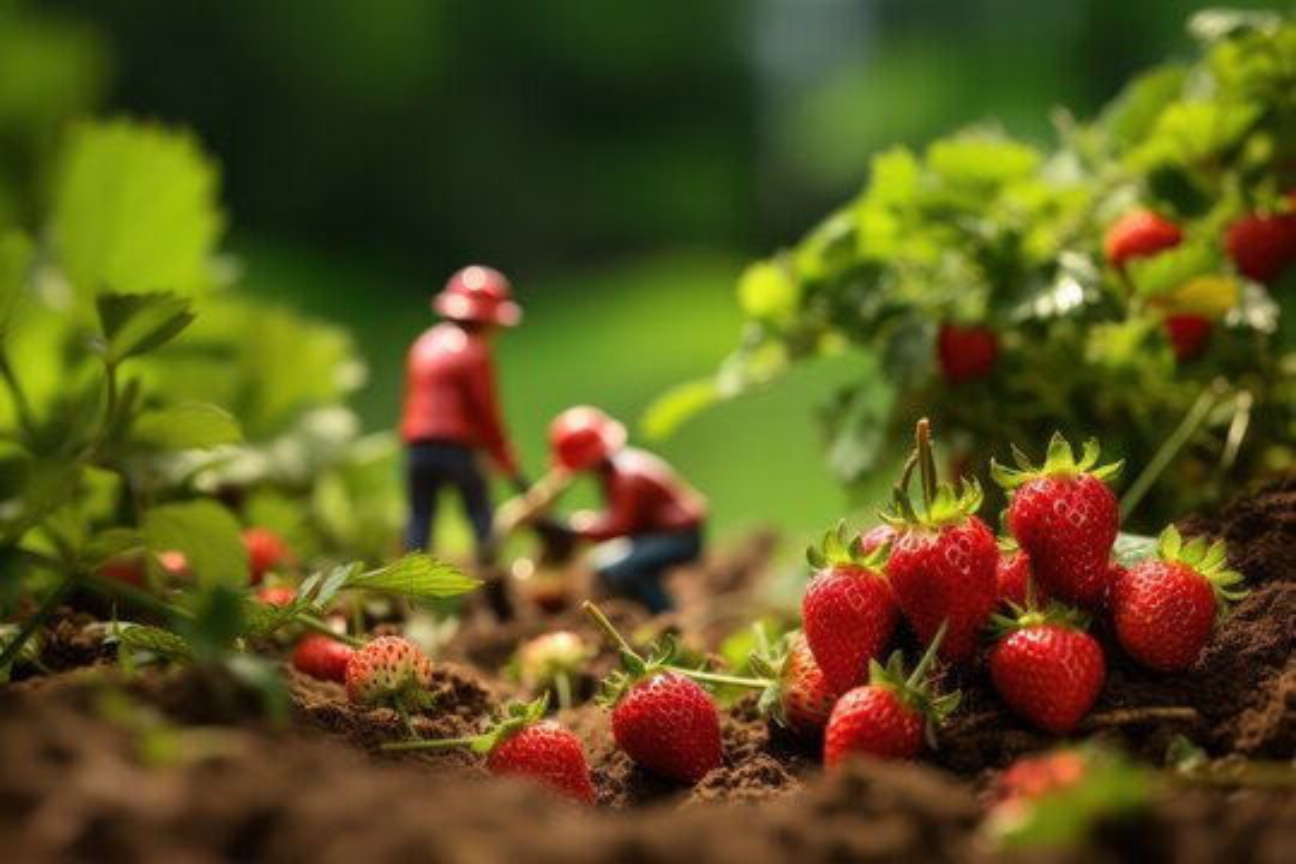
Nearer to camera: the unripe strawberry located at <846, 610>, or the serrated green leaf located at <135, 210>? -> unripe strawberry
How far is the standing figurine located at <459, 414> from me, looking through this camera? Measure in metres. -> 0.585
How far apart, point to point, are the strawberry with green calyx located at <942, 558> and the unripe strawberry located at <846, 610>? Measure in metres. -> 0.020
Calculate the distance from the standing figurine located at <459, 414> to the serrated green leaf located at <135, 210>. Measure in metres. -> 0.109
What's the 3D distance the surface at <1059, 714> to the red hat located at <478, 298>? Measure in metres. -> 0.218
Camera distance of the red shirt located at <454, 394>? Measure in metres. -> 0.585
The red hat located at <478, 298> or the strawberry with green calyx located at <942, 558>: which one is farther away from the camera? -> red hat
